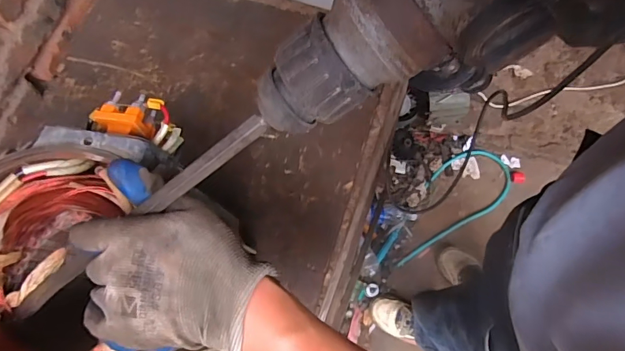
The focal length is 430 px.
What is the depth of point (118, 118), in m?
0.40
